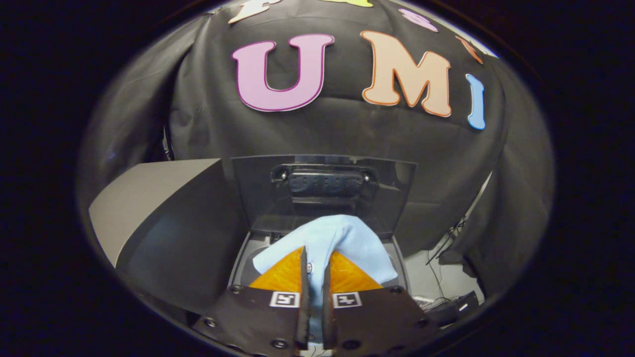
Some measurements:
What's the distance between pixel (352,68) and the washing machine lid @ (325,190)? In centimeters, please. Tell me briefly. Around 35.1 centimetres, point to point.
the camera and pixel (340,195) less than 10 centimetres apart? No.
Pixel (370,111) closer than 20 centimetres to the lens? No.
Work out how far the washing machine lid @ (325,190) is from the camera's viewpoint. In centimeters, please. Tell me briefly. I'd say 28.8 centimetres.
How far from the camera would you say pixel (364,85) is? In centimeters, please. Tell me briefly. Looks like 32.4 centimetres.
does pixel (347,205) sit further than 60 centimetres away from the lens No.
Give me the depth of pixel (256,138). In centimeters, please. Tell me briefly. 45.6 centimetres, roughly.
I need to know: is pixel (352,68) over 70 centimetres from the camera? No.
